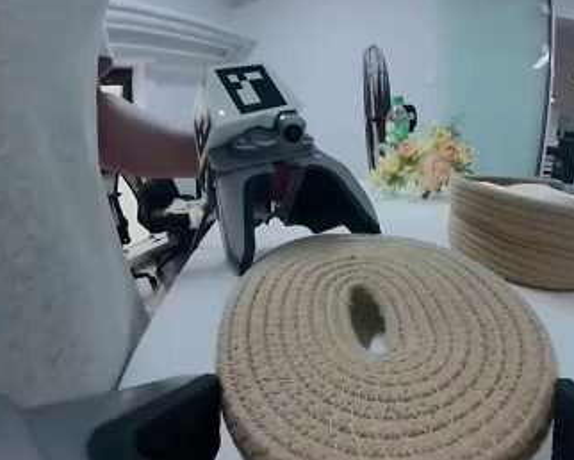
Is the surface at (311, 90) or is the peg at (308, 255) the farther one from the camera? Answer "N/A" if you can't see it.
N/A
Between the surface at (200, 43) and the lid at (398, 400), which is further from where the shot was taken? Answer "N/A" if you can't see it.
The surface at (200, 43).
